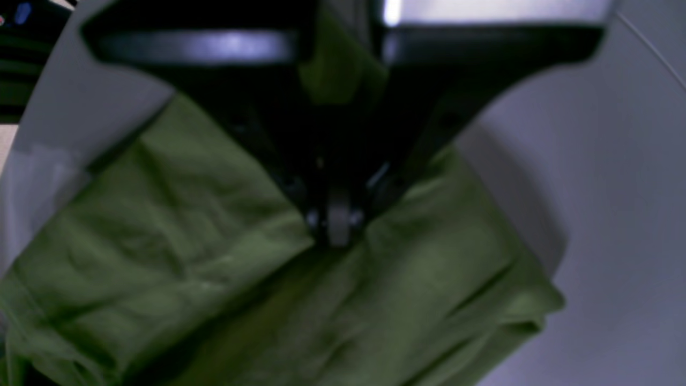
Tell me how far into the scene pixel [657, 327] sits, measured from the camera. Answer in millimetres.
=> about 99 mm
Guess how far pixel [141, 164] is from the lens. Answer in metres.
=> about 0.121 m
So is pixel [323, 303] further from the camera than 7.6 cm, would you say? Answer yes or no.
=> yes
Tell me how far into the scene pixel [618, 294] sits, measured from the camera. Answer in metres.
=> about 0.100 m
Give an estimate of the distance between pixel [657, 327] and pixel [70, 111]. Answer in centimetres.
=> about 25.3 cm
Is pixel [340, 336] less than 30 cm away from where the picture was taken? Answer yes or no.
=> yes
